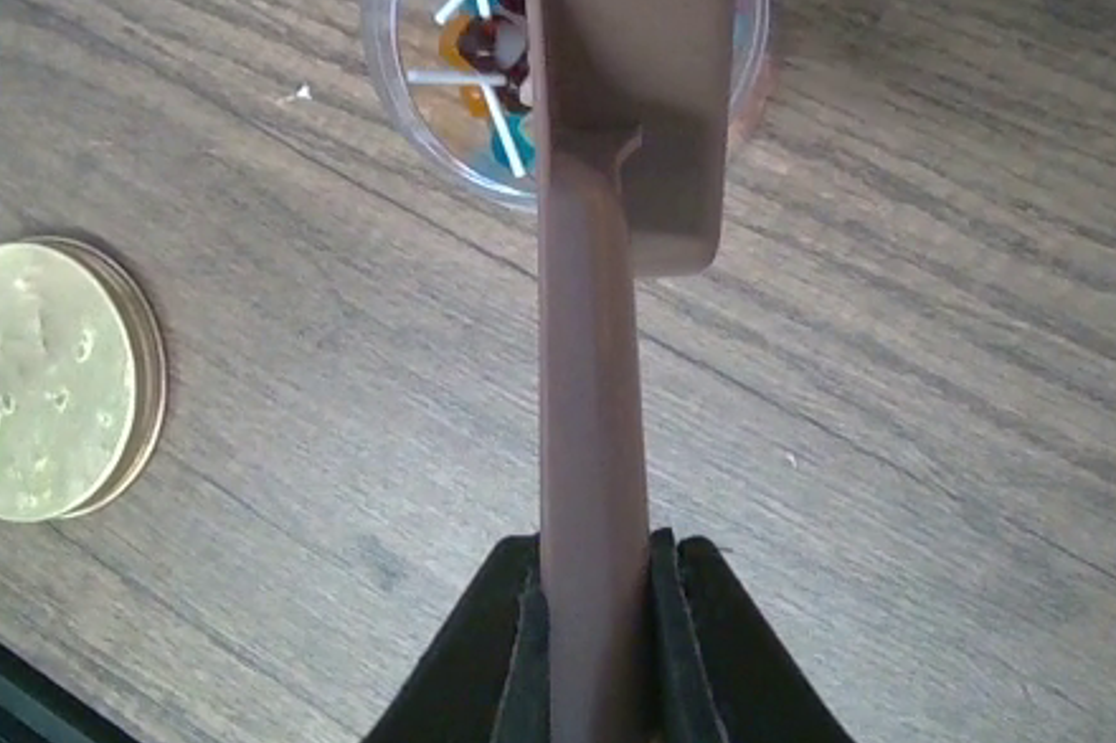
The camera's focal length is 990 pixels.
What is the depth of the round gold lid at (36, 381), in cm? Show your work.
True span: about 8.1 cm
Edges: (36, 242), (36, 521)
Span in pixels = 521 - 242 = 279 px
Distance from the camera = focal length * true span / span in pixels = 990 * 8.1 / 279 = 28.7 cm
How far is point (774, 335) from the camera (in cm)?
24.5
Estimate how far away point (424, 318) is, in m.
0.269
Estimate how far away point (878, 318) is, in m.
0.239
